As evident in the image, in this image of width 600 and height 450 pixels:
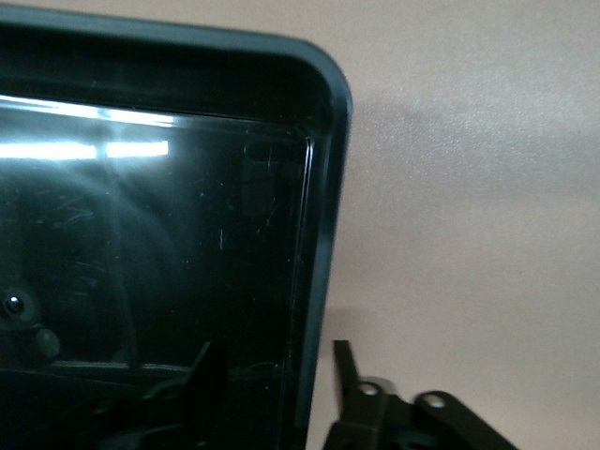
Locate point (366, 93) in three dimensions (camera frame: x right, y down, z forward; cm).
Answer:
(2.9, -6.1, 16.6)

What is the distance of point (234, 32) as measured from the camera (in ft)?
0.19

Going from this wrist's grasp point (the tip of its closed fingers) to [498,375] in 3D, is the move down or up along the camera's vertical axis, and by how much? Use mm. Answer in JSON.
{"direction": "down", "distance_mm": 20}

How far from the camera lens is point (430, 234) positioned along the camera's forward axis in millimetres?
178

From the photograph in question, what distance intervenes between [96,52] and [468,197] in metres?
0.16

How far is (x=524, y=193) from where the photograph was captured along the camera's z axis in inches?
6.77

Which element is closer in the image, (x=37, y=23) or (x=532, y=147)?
(x=37, y=23)

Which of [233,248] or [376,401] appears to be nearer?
[376,401]

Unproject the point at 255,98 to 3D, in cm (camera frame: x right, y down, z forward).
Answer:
(-1.3, -3.6, 10.1)

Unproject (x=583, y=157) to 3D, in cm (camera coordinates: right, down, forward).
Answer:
(13.1, -3.2, 16.7)

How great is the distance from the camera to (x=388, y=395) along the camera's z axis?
115 millimetres

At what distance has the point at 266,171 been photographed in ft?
0.55

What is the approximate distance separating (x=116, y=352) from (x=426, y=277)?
16.7 cm

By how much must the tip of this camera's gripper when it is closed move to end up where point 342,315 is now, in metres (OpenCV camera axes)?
(0.032, -0.014, 0.025)

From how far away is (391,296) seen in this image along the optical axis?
185 mm

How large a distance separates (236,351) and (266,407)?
0.04 meters

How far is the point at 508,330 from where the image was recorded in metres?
0.19

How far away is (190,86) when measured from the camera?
0.10 meters

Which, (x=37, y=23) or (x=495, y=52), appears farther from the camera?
(x=495, y=52)

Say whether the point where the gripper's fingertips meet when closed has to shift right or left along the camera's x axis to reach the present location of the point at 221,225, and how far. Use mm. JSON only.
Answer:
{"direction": "left", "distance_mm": 28}

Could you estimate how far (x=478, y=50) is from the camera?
16.0 centimetres

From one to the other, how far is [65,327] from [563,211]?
25.9 cm

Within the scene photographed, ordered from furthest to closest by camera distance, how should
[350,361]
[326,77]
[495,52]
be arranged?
[495,52] → [350,361] → [326,77]

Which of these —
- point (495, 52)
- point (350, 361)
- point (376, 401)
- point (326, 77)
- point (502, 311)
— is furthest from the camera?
point (502, 311)

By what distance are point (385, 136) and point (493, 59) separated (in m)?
0.06

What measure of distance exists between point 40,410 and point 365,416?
20.1 centimetres

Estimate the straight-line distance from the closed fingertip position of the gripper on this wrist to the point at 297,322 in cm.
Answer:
2.3
